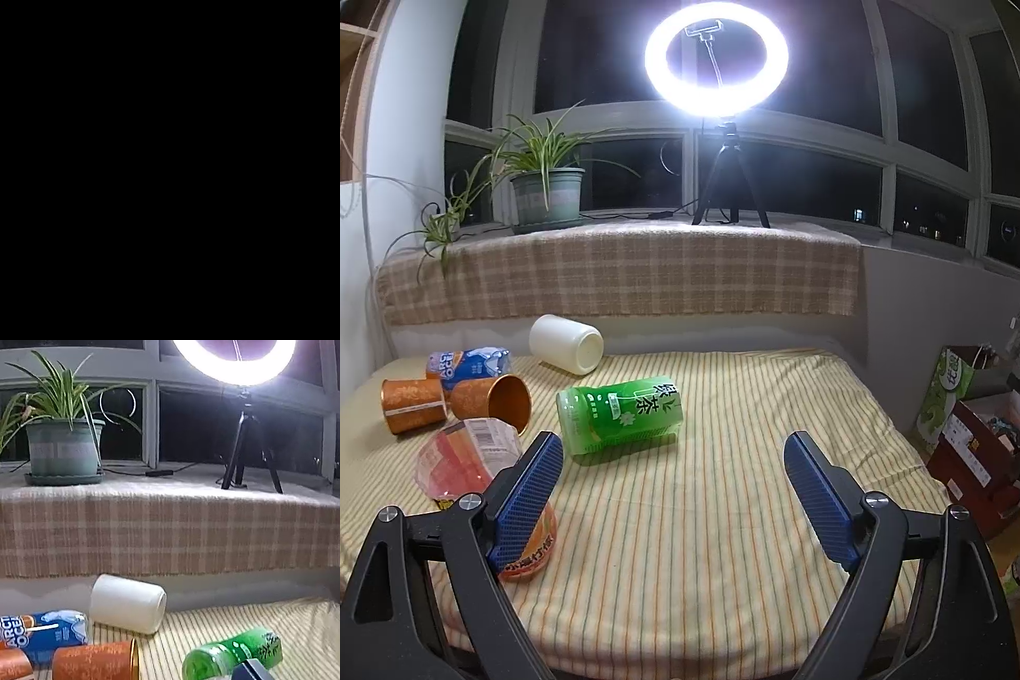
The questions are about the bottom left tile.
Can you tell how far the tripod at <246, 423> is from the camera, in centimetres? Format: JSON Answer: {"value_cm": 64.4}
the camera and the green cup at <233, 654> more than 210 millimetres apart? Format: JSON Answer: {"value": true}
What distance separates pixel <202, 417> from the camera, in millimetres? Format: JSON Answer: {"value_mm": 1339}
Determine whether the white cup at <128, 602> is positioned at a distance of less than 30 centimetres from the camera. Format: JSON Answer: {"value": false}
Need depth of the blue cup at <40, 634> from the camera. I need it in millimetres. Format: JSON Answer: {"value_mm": 345}
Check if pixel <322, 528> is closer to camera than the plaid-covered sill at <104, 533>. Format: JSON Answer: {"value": false}
